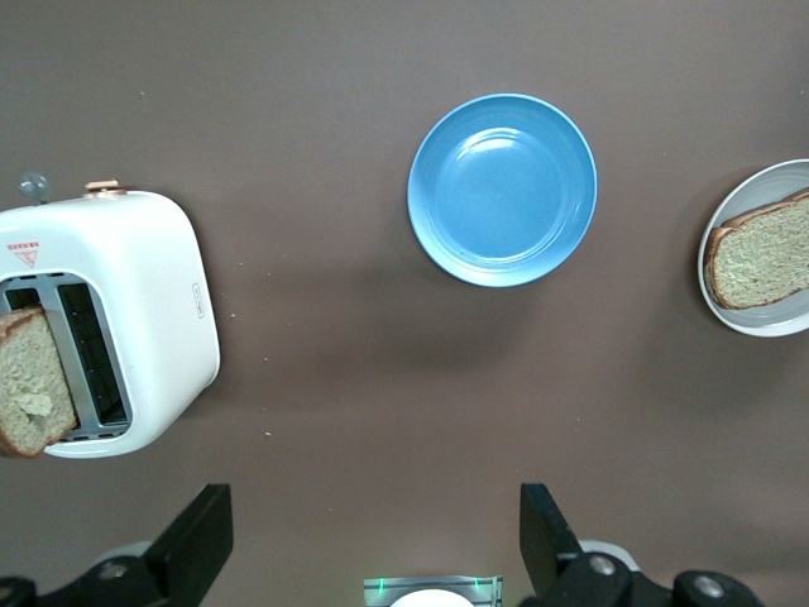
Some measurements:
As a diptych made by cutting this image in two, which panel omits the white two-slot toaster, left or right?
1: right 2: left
1: right
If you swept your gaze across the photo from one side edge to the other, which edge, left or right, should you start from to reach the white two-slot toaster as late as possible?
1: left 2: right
2: right
